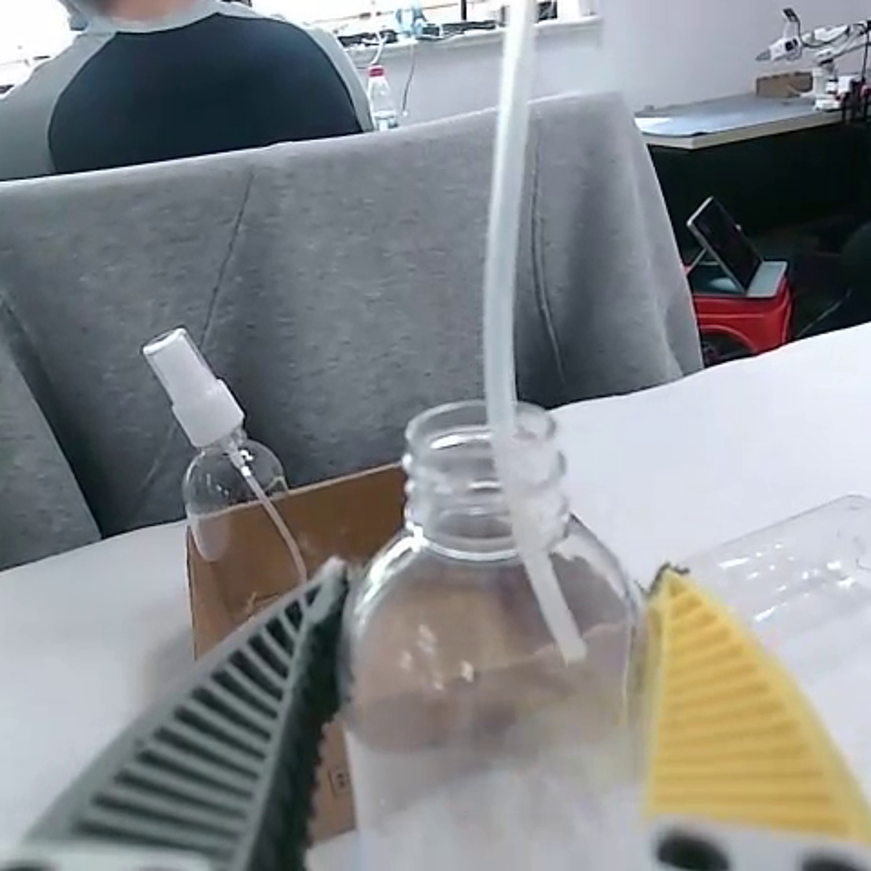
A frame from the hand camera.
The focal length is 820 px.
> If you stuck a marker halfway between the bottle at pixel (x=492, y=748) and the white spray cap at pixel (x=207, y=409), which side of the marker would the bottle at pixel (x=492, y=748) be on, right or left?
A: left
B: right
B
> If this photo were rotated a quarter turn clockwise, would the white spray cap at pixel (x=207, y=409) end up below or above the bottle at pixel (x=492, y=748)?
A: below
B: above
B
